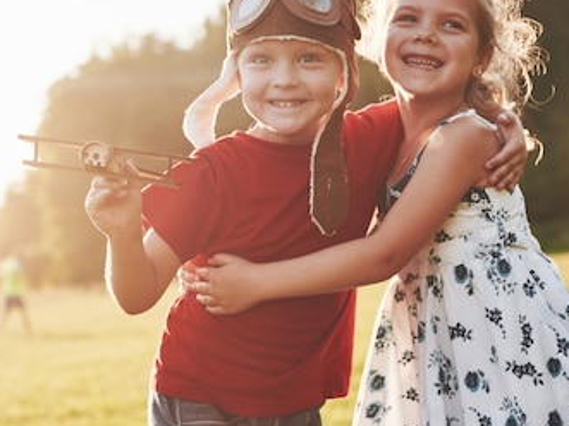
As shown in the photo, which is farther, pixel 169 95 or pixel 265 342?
pixel 169 95

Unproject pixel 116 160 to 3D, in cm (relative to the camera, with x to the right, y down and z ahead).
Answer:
(-43, -13, 238)

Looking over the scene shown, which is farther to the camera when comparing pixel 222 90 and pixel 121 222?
pixel 222 90

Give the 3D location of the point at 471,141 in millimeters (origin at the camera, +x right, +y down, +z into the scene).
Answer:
(534, -206, 2766)

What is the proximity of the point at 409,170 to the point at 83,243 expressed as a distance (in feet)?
157

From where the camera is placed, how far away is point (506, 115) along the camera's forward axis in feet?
9.58

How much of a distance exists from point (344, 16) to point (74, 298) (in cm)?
3967

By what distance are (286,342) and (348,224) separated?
0.41 meters

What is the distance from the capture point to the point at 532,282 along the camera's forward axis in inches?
110

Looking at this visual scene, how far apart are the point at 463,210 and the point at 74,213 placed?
48715 millimetres

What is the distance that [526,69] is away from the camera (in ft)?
10.9

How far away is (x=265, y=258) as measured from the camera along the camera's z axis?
2.81m

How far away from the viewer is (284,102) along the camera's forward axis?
111 inches

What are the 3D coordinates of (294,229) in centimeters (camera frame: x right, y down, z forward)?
(3, 5, 281)

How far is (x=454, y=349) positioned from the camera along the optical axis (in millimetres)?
2803

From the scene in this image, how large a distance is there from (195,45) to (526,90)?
5147cm

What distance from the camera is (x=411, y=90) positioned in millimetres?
2975

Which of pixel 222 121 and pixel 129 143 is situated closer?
pixel 222 121

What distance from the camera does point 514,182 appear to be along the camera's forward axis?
9.41 ft

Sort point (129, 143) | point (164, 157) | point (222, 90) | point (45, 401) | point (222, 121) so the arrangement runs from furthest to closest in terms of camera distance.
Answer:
point (129, 143)
point (45, 401)
point (222, 121)
point (222, 90)
point (164, 157)

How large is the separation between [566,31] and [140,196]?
153 ft

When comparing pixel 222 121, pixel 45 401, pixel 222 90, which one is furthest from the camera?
pixel 45 401

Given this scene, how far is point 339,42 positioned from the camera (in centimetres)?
285
